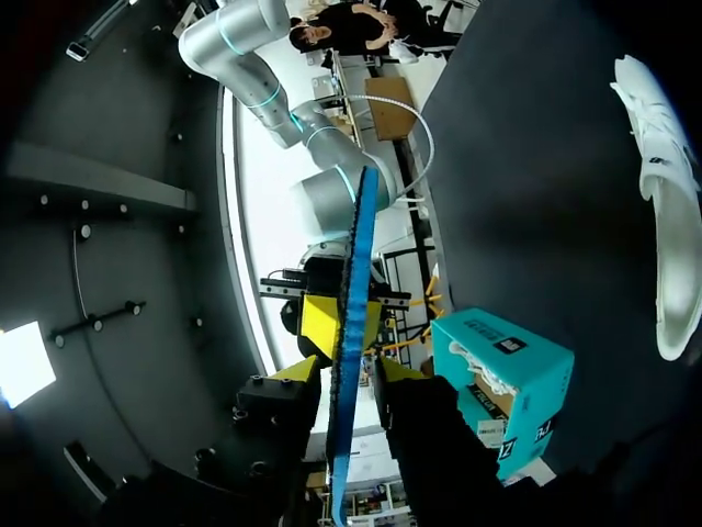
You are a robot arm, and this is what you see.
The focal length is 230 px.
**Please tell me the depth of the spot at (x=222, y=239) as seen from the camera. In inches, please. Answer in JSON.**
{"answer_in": 110.4}

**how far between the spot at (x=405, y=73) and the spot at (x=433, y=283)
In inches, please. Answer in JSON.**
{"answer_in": 103.8}

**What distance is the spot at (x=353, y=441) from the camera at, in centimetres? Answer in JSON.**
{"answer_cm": 263.2}

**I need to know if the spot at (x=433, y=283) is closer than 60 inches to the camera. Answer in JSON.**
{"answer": false}

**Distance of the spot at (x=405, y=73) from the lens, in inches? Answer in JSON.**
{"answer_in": 81.5}

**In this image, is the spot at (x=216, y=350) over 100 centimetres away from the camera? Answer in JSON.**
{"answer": true}

